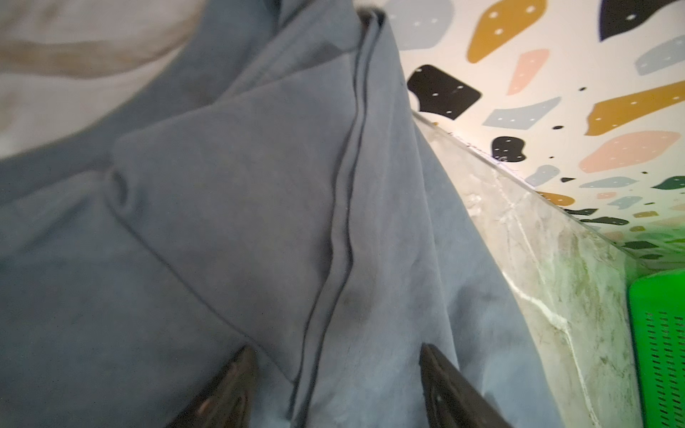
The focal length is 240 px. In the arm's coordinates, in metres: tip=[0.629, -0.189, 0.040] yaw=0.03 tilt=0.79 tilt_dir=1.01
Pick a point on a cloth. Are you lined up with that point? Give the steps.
Cloth: pixel (260, 219)
Going straight down, the gripper lands at: (322, 351)
Gap right in the image ≈ -0.028 m
Gap up in the image ≈ 0.053 m
Image right, in the arm's axes = (cos(yaw), sin(yaw)) = (cos(0.03), sin(0.03)) = (1.000, 0.030)
Image up, in the arm's axes = (-sin(yaw), cos(yaw)) = (-0.030, 1.000)
Move = gap right * image right + gap up * image up = -0.028 * (1.000, 0.030) + 0.053 * (-0.030, 1.000) = (-0.030, 0.052) m
New position = tip + move = (0.629, -0.189) + (-0.030, 0.052) = (0.599, -0.137) m
Distance to move = sqrt((-0.030)^2 + 0.052^2) = 0.060 m
Lined up (within 0.02 m)? 0.060 >= 0.02, so no
